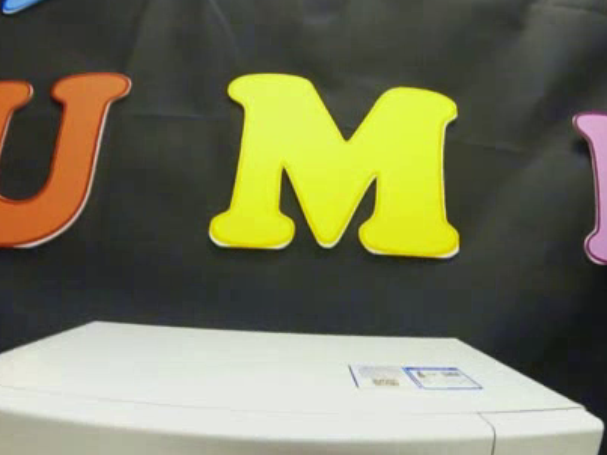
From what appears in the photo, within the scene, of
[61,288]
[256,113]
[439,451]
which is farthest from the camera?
[256,113]

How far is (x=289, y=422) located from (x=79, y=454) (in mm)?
104

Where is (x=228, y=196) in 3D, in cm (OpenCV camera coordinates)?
(-10.0, -4.8, 63.7)

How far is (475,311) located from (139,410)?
0.527 metres

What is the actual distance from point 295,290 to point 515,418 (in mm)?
426

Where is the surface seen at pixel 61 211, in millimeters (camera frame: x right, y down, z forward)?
(-332, -37, 602)

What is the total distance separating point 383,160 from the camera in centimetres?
66.4

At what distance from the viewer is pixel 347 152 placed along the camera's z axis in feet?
2.174

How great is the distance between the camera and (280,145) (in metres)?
0.658

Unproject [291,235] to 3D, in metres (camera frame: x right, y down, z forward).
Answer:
(-0.016, 0.012, 0.633)

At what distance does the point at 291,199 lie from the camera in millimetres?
645

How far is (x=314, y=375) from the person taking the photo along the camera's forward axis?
0.295 meters

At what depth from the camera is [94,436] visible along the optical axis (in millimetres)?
186

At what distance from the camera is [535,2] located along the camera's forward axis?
2.406ft

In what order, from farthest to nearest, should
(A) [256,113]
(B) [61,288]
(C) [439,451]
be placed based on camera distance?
(A) [256,113] > (B) [61,288] > (C) [439,451]

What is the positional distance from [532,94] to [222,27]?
498mm

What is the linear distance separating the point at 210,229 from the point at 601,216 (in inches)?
22.76

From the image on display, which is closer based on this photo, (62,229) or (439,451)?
(439,451)

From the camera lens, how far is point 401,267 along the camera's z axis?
0.635 m

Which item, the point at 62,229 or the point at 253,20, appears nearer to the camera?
the point at 62,229

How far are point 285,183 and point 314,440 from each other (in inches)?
19.41

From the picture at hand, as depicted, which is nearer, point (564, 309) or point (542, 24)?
point (564, 309)

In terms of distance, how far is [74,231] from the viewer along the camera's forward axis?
60.1 centimetres
